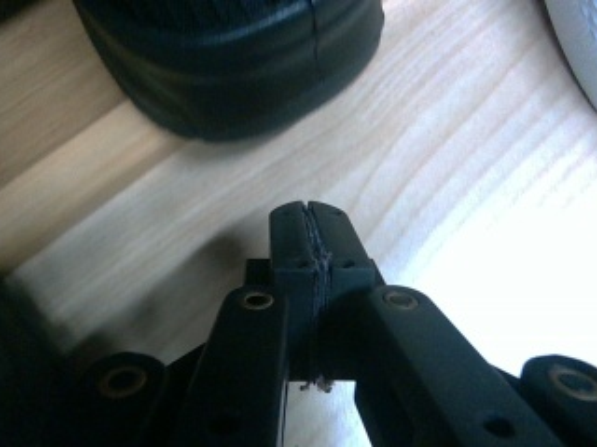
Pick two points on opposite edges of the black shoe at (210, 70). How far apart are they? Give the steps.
True size ≈ 7.4 cm
Opposite edges: (111, 70), (359, 70)
Apparent size = 359 - 111 = 248 px
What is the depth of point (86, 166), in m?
0.130
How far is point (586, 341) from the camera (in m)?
0.122
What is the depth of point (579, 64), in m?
0.138
